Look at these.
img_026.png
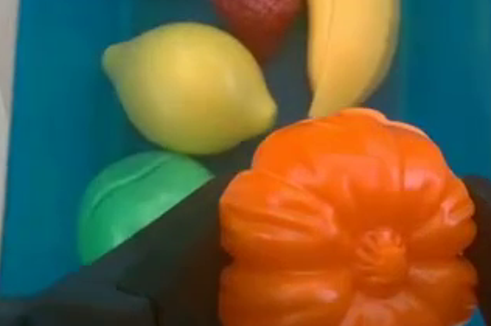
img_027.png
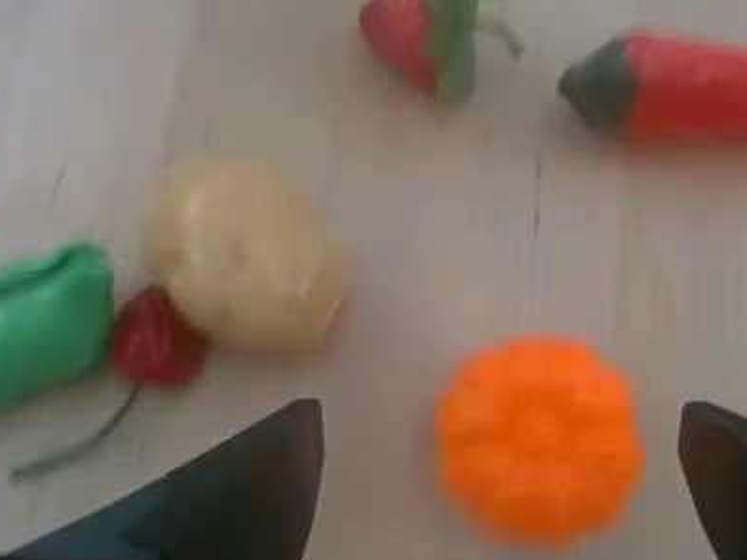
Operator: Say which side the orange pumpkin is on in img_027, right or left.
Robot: right
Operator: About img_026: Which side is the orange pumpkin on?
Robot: right
